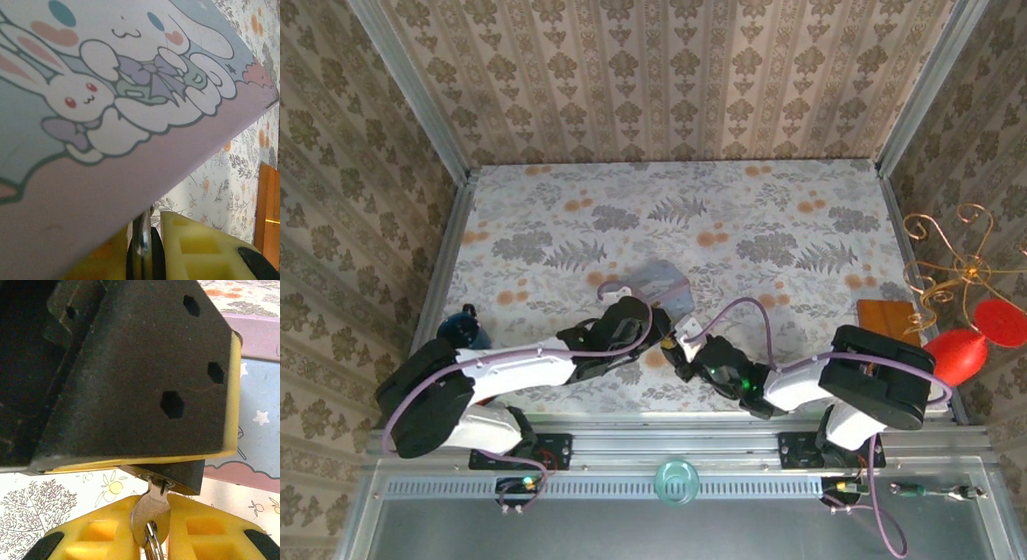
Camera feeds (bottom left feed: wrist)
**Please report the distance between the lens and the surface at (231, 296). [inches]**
17.0 in

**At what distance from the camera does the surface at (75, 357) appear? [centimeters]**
3.9 cm

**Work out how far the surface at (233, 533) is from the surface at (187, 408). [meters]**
0.040 m

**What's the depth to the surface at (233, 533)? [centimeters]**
6.1 cm

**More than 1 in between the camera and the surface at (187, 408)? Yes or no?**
Yes

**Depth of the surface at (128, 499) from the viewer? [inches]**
3.4 in

